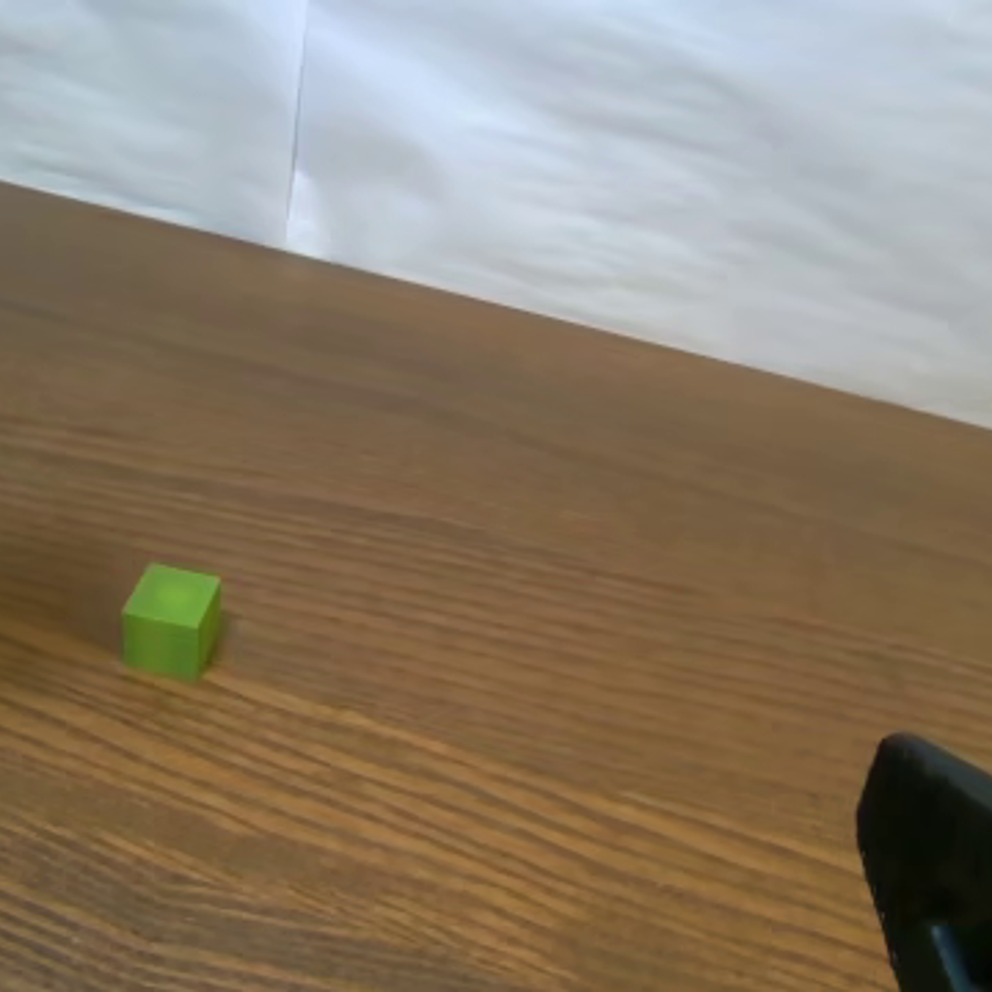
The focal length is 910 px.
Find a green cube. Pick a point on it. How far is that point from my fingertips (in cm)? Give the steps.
Where the fingertips would meet: at (417, 782), depth: about 9.9 cm
Green cube: at (174, 618), depth: about 30.6 cm
Forward = object depth - fingertip depth = 30.6 - 9.9 = 20.7 cm
Right of the fingertips: about -8.2 cm
Down from the fingertips: about 0.8 cm
Distance = sqrt(forward^2 + right^2 + down^2) = sqrt(20.7^2 + (-8.2)^2 + 0.8^2) = 22.3 cm
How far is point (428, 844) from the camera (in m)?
0.28
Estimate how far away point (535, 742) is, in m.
0.32
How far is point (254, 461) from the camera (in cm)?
42.5
